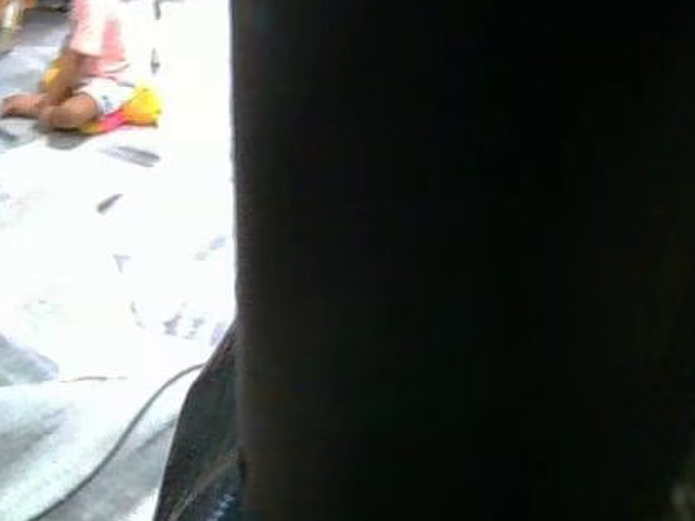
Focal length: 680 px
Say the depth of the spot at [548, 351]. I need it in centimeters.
6.6 cm
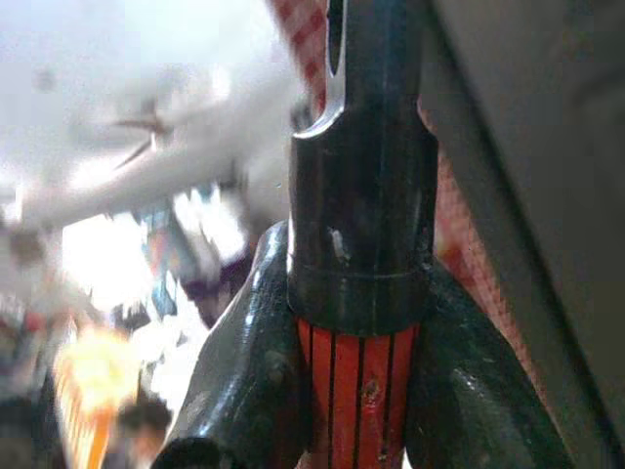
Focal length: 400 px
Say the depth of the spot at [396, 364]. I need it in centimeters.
6.2 cm
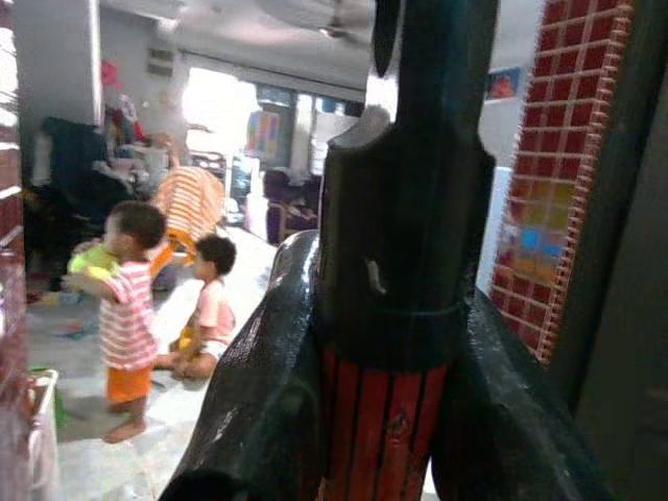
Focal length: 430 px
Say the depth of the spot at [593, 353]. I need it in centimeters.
87.5 cm
